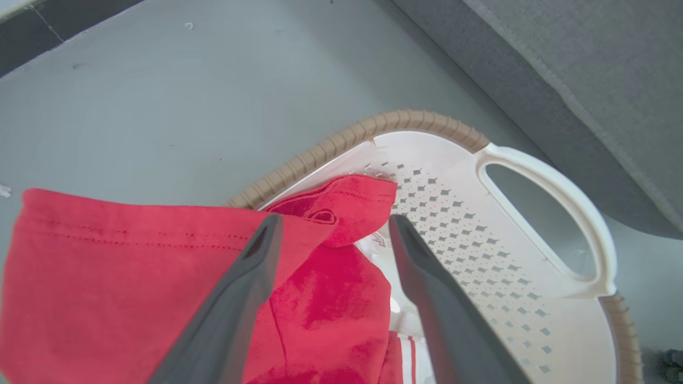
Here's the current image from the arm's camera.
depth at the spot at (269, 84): 31 centimetres
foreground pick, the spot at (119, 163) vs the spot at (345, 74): the spot at (119, 163)
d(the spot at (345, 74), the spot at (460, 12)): 15 centimetres
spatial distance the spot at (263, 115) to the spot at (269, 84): 4 centimetres
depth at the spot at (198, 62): 30 centimetres
